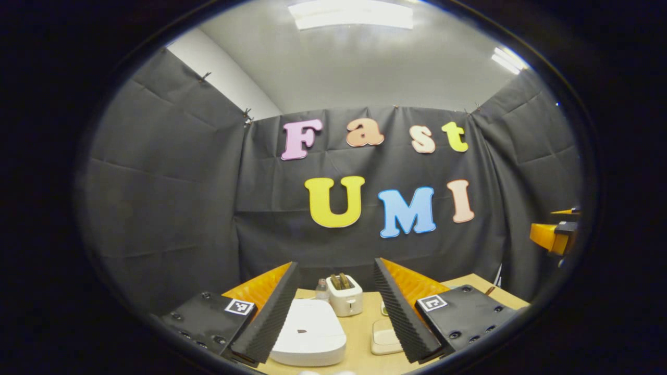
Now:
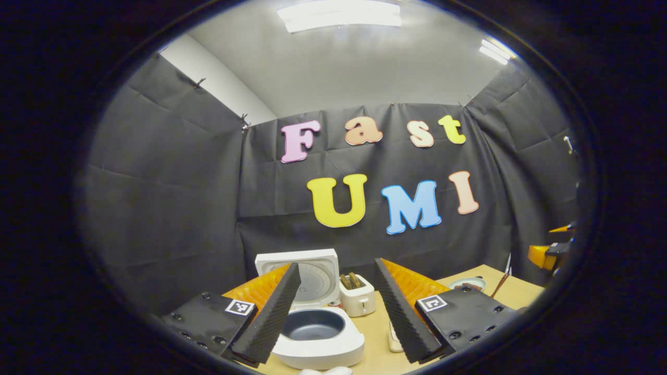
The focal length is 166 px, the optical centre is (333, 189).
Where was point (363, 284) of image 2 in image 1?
[352, 285]
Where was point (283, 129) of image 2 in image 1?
[285, 126]
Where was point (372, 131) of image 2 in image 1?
[373, 133]
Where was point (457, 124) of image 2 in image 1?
[461, 131]
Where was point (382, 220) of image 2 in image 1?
[376, 223]
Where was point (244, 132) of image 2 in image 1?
[246, 127]
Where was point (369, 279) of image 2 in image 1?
[359, 280]
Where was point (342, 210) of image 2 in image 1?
[338, 211]
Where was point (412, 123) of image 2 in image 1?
[415, 128]
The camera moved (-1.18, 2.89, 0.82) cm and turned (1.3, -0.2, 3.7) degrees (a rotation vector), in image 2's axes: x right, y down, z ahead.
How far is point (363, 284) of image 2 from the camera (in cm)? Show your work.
Match in image 1: (352, 285)
Lens distortion: too large to triangulate
Depth by eye: about 64.5 cm
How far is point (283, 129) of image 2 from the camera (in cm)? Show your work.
Match in image 1: (285, 126)
Lens distortion: too large to triangulate
Depth by eye: about 124.6 cm
